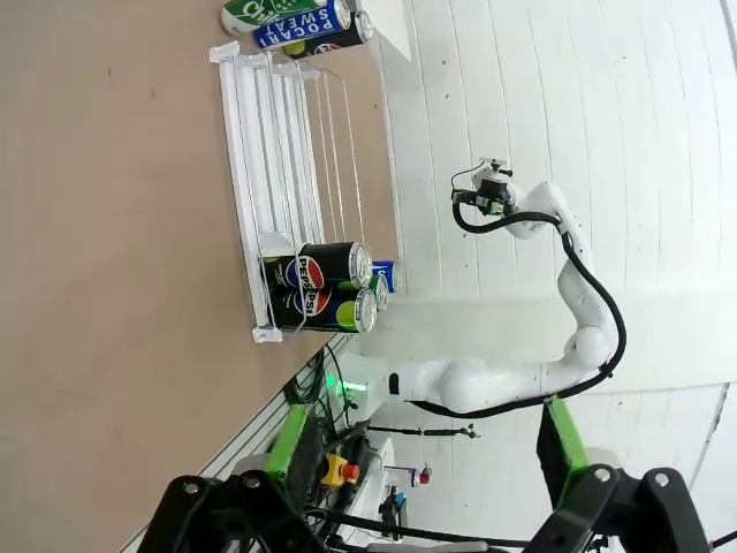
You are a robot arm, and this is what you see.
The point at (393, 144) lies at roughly 2.026 metres from the camera.
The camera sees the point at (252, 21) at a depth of 0.437 metres.
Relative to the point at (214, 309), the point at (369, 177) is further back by 0.486 metres.
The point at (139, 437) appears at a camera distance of 0.339 metres.
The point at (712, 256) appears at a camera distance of 1.648 metres.
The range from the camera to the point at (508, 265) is 2.010 metres.
